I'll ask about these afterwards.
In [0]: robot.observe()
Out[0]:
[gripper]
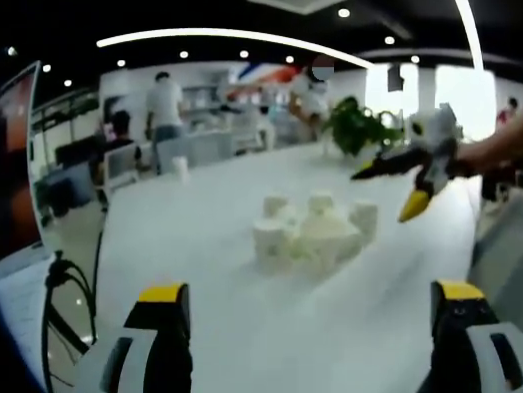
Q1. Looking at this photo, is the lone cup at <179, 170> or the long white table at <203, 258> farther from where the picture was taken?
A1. the lone cup

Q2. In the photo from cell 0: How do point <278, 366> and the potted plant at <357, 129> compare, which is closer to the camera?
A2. point <278, 366>

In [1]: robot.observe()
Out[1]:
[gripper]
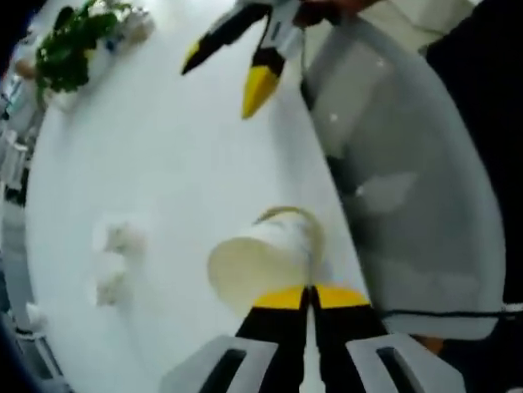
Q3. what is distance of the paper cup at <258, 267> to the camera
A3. 113 millimeters

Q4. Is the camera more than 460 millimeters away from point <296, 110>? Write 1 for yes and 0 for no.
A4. 0

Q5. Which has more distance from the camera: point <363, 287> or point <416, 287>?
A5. point <363, 287>

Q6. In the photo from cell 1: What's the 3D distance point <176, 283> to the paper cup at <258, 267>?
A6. 240 millimeters

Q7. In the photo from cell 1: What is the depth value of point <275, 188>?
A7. 295 millimeters

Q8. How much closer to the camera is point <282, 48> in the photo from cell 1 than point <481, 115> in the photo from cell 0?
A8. 2314 millimeters

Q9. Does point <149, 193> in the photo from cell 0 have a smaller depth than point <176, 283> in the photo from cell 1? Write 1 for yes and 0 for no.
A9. 0

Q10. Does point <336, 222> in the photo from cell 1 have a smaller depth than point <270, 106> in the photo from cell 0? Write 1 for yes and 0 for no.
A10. 1

